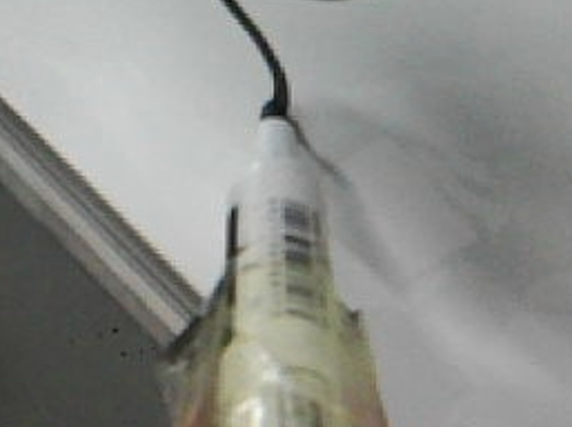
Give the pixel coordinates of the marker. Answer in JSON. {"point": [286, 388]}
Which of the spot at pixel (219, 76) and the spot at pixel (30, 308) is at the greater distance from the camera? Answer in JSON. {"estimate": "spot at pixel (30, 308)"}
